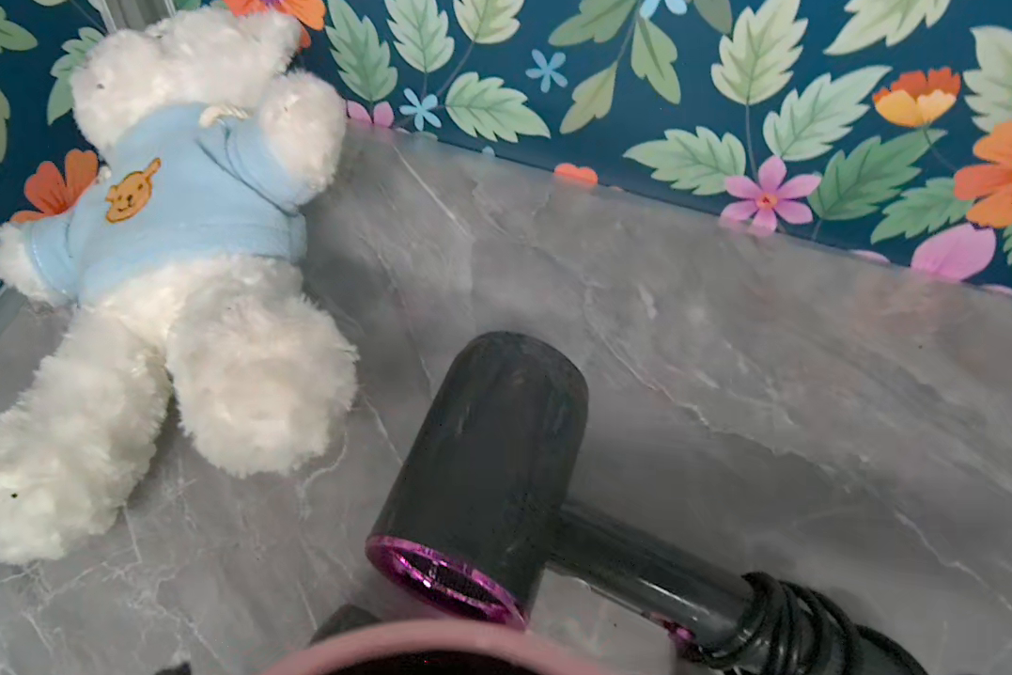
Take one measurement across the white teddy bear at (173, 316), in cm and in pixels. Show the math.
True size ≈ 26.5 cm
Endpoints: (121, 509), (256, 16)
Size in pixels = √((256 - 121)² + (509 - 16)²) = 511 px
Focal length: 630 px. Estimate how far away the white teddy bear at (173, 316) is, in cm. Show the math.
Depth = focal length × true size / size in pixels = 630 × 26.5 / 511 = 32.7 cm
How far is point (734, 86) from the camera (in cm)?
38.6
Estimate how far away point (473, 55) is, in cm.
42.7
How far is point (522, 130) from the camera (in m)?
0.456
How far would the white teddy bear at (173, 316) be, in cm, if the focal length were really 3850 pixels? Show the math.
Depth = focal length × true size / size in pixels = 3850 × 26.5 / 511 = 199.7 cm
